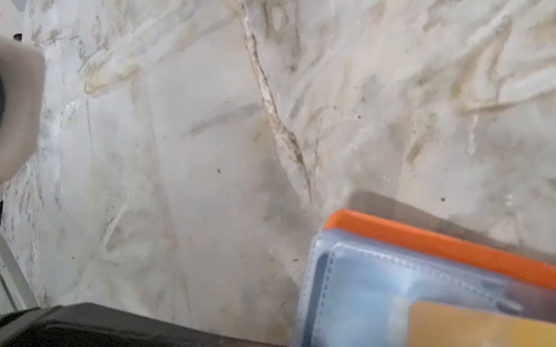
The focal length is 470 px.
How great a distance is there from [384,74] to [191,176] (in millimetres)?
111

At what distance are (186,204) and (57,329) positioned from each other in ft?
0.270

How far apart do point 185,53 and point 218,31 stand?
0.027m

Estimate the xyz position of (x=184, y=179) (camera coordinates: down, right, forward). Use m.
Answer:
(0.003, -0.038, 0.223)

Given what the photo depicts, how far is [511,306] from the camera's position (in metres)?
0.086

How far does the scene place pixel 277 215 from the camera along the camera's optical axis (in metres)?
0.168

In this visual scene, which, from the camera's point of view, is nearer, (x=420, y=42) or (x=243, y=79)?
(x=420, y=42)

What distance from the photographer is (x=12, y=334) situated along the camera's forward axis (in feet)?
0.452

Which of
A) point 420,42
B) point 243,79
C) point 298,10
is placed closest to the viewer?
point 420,42

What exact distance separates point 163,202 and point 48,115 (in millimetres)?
187

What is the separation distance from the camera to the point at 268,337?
167mm

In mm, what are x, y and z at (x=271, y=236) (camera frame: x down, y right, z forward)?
(21, -1, 170)

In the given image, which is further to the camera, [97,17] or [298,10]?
[97,17]

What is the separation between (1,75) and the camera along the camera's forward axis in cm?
12.6

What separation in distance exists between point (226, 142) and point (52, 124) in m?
0.222

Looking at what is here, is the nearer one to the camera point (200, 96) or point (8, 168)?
point (8, 168)

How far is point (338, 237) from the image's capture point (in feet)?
0.394

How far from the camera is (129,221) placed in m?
0.266

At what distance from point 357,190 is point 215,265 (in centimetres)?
8.2

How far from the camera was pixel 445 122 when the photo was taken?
114 millimetres

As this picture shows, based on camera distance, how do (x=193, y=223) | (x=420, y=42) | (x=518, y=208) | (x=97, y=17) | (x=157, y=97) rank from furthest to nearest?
(x=97, y=17) > (x=157, y=97) > (x=193, y=223) > (x=420, y=42) > (x=518, y=208)

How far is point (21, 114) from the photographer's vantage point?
133 mm

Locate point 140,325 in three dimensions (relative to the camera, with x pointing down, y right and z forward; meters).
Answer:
(0.042, -0.037, 0.147)
